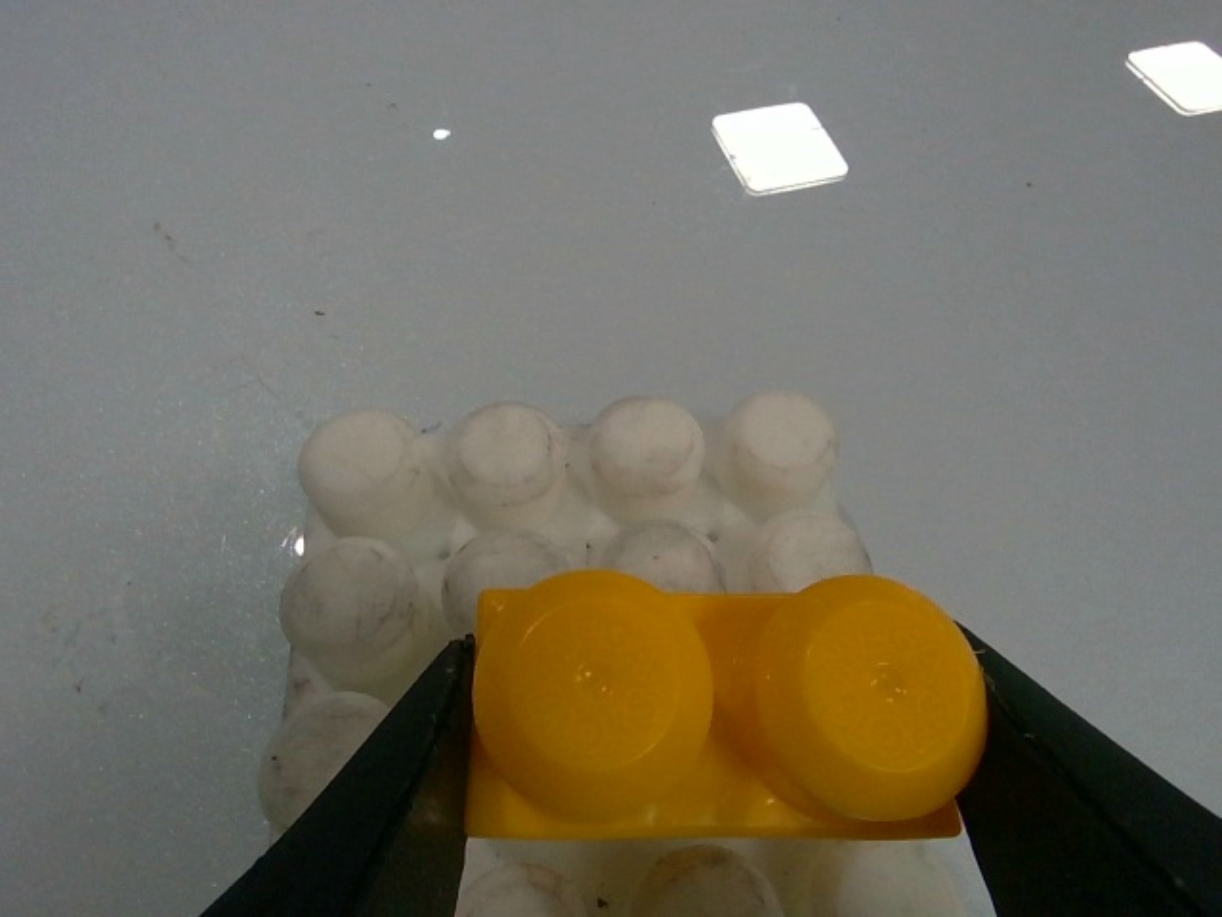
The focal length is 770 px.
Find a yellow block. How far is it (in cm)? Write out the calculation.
Position in the image: (642, 711)
Opposite edges: (474, 704), (984, 704)
Apparent size = 984 − 474 = 510 px
Actual size ≈ 5.5 cm
Distance = focal length × actual size / apparent size = 770 × 5.5 / 510 = 8.3 cm
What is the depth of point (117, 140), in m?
0.250
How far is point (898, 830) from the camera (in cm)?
8.6
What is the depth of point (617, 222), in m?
0.239
